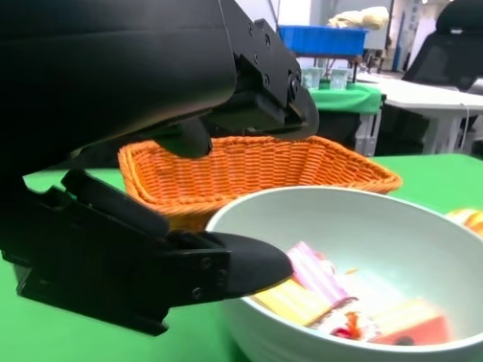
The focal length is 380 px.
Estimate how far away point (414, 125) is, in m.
1.51
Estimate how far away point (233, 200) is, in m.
0.32
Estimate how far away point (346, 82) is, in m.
1.11
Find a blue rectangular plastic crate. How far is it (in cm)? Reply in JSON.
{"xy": [323, 38], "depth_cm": 107.5}
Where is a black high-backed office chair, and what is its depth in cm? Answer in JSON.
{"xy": [465, 27], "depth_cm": 182.7}
